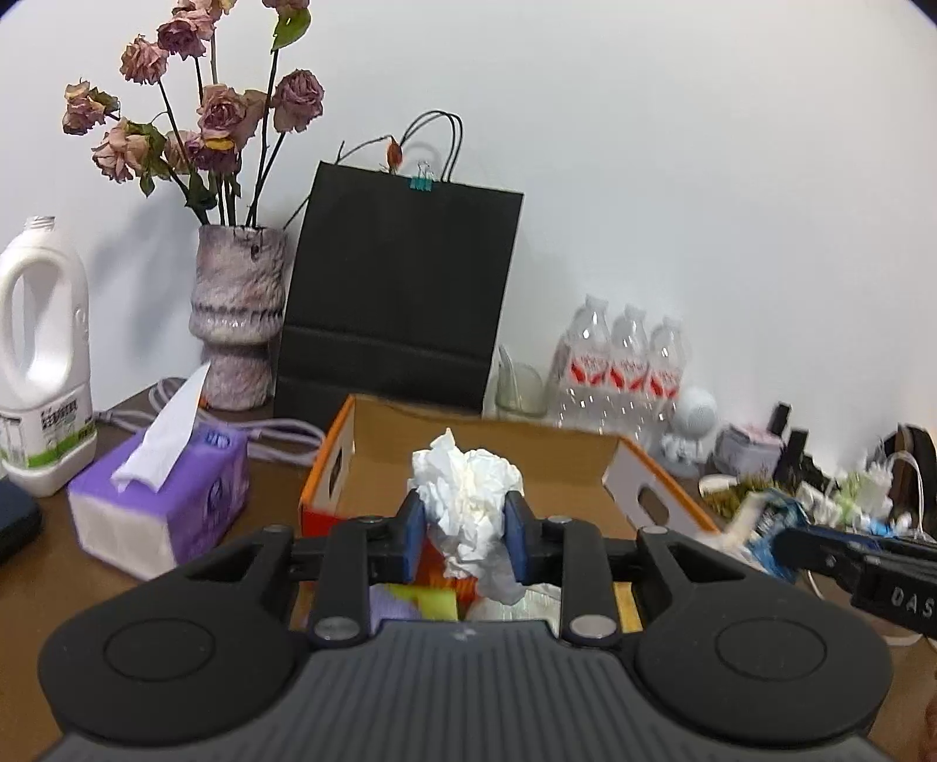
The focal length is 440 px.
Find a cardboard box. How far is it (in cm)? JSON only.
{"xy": [607, 482], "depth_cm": 52.5}
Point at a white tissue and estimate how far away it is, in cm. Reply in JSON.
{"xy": [151, 464], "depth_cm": 22.5}
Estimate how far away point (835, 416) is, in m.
0.697
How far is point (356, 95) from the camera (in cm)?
51.1
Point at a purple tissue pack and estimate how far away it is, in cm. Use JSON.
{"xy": [141, 530], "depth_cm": 21.1}
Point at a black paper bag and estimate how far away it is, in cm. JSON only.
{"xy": [398, 274], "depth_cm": 48.9}
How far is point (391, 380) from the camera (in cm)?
51.6
